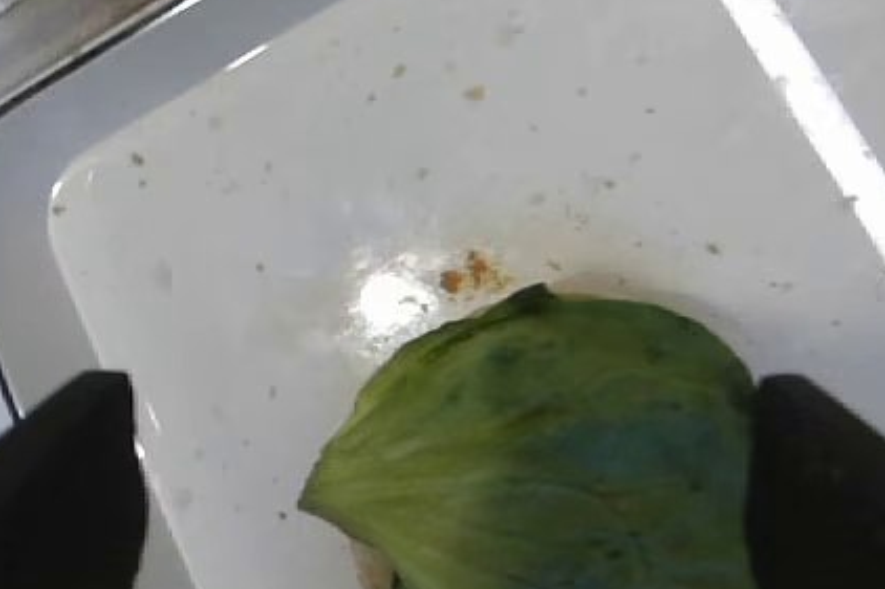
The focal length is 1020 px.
State the up/down offset of the cabbage seen at (540, 462) from the gripper's pointing line in the end effector's frame. Answer in a sentence.

Seen from the wrist camera, the cabbage seen at (540, 462) sits off the gripper axis vertically, at 51mm down.

how far left or right do the fingers have to go to be in line with the cabbage seen at (540, 462)
Answer in a sentence.

Measured sideways from the fingers, the position of the cabbage seen at (540, 462) is 19mm to the right.

Measured only along the gripper's pointing direction, how far away from the fingertips is the cabbage seen at (540, 462)? Answer in a sentence.

Ignoring sideways offset, the cabbage seen at (540, 462) is ahead of the fingertips along the gripper's axis by 65mm.

